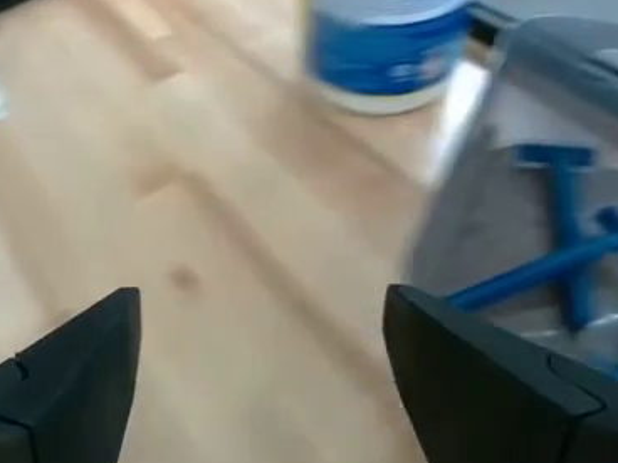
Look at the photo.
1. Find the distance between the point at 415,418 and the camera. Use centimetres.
The point at 415,418 sits about 9.9 cm away.
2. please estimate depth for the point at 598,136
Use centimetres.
Close to 34.7 cm.
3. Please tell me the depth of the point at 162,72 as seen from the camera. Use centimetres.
40.8 cm or so.
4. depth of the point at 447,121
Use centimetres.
Approximately 36.9 cm.
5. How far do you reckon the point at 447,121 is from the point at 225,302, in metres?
I get 0.189 m.
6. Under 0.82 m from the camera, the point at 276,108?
Yep.
